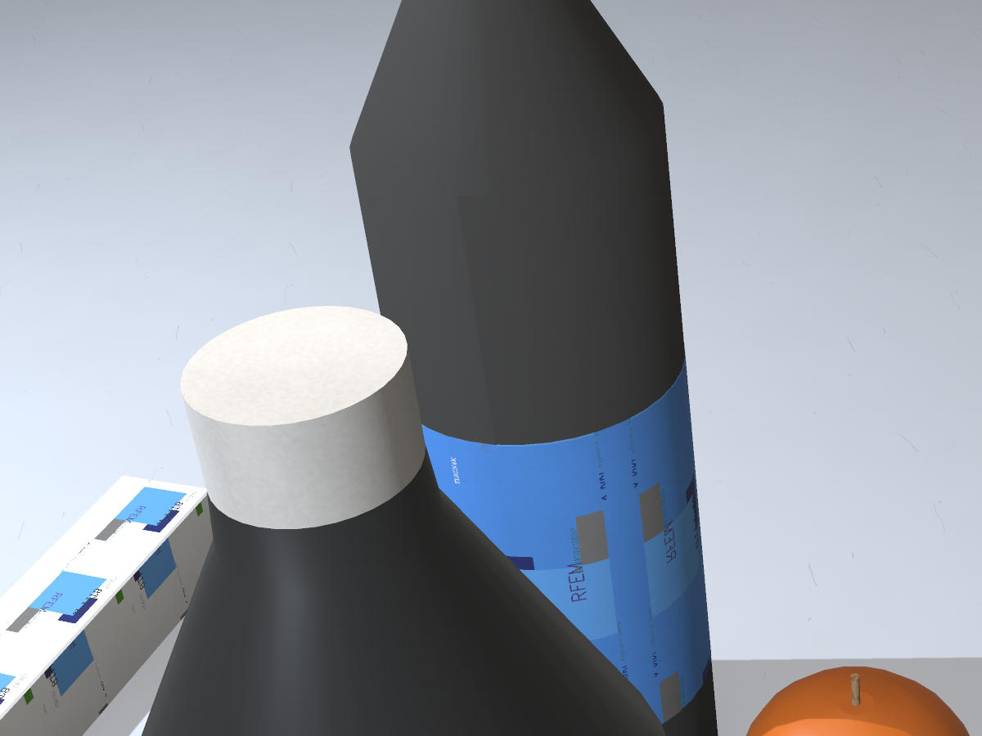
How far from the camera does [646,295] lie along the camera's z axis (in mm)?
483

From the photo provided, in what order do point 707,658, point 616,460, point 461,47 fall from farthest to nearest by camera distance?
point 707,658
point 616,460
point 461,47

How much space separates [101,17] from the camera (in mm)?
1371

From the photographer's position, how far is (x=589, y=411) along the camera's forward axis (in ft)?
1.599

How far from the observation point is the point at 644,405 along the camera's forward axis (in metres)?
0.497

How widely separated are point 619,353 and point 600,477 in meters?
0.039

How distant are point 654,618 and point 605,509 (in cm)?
4.8

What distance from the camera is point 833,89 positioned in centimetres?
106.4

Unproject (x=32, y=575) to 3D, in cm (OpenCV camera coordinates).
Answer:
(-17.5, 7.9, 67.0)

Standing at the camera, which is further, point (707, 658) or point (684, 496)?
point (707, 658)

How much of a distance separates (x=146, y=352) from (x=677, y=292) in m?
0.450

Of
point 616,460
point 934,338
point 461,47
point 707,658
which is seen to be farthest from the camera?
point 934,338

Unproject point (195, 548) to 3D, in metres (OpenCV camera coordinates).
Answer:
(-0.118, 0.072, 0.700)

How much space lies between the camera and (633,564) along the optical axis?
51.9cm

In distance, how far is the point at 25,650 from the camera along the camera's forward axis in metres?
0.631

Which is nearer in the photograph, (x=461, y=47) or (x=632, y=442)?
(x=461, y=47)

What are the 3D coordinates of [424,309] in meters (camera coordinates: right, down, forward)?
(-0.018, -0.016, 0.479)

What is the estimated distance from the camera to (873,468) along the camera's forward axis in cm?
72.4

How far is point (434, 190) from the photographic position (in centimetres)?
45.5

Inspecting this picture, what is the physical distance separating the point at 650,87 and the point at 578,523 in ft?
0.411

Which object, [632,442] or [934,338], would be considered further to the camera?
[934,338]

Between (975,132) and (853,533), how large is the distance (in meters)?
0.380

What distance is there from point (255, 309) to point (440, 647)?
69.7 cm
